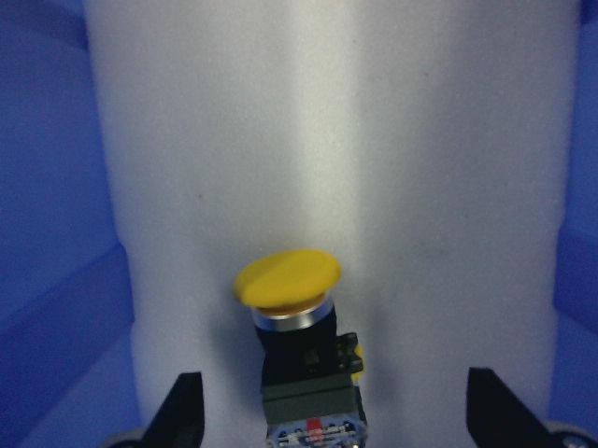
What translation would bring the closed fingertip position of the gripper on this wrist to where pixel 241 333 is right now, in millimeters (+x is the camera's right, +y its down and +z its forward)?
(-37, -11, 24)

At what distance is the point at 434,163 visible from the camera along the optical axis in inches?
6.62

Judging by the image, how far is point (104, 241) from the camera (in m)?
0.164

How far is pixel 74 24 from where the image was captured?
0.150 metres

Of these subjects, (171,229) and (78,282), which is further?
(171,229)

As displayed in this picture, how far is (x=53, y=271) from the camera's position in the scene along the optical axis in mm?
134

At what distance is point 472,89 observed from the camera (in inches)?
6.38

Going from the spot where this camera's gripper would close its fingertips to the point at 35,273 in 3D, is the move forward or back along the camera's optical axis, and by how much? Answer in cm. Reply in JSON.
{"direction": "back", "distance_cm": 3.5}

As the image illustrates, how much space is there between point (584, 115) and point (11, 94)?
186mm

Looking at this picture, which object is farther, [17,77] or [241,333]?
[241,333]

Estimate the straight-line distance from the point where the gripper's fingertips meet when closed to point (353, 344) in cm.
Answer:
1.6

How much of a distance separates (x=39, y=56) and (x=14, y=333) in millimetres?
82

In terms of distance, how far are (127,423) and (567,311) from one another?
18.2cm

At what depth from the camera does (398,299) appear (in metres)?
0.180

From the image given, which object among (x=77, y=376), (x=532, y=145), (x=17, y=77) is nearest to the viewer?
(x=17, y=77)

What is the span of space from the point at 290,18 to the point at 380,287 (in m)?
0.109

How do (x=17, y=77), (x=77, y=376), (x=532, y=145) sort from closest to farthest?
(x=17, y=77)
(x=77, y=376)
(x=532, y=145)

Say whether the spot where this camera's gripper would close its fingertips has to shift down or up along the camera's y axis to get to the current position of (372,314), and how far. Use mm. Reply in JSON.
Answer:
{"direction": "up", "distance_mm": 20}

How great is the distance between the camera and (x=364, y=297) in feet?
0.590

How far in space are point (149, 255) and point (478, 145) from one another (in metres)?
0.137

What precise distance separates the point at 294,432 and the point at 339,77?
128 millimetres

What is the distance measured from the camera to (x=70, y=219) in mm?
144

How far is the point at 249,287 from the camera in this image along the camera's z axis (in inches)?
6.26

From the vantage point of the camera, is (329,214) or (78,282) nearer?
(78,282)

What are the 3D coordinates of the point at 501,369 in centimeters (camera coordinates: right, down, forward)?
(8.6, 6.2, 18.6)

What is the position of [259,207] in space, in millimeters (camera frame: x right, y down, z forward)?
(-17, -7, 172)

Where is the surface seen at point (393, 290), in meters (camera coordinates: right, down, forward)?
(0.038, 0.028, 0.179)
